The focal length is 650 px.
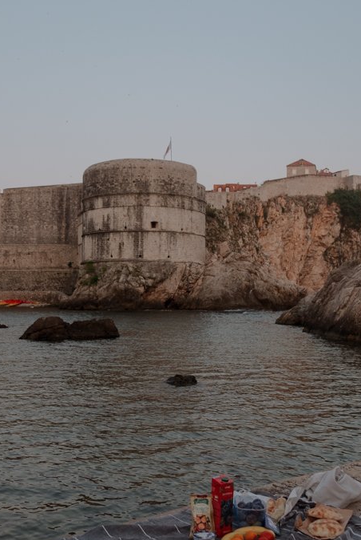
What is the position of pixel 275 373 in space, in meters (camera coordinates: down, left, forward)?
(2.07, -1.91, 12.91)

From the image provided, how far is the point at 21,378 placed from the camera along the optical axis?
11976 millimetres

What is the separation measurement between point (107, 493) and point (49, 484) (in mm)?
583

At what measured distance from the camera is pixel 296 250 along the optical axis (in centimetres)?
5716

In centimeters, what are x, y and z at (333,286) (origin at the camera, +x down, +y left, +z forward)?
(60, -546, 2326)

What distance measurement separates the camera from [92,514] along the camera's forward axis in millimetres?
5060

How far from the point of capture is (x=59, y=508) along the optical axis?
5.17 meters

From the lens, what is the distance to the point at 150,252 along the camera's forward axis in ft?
136

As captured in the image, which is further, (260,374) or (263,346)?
(263,346)

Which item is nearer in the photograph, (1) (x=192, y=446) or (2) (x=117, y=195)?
(1) (x=192, y=446)

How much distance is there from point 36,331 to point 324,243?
41438 mm

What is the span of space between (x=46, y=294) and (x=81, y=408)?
36.7 meters

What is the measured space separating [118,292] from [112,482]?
112 ft

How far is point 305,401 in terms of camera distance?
9.83 metres

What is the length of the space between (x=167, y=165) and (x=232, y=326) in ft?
60.8

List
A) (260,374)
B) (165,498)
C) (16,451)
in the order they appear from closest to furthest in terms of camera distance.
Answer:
(165,498), (16,451), (260,374)

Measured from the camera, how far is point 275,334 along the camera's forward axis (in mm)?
22288

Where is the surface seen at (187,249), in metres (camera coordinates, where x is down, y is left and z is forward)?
(-1.34, -0.44, 42.73)

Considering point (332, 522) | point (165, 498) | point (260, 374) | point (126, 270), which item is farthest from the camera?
point (126, 270)

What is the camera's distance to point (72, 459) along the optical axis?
655 cm

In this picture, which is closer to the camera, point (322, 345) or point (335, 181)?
point (322, 345)

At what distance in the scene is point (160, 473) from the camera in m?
6.11

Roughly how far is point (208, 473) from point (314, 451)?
1421 millimetres
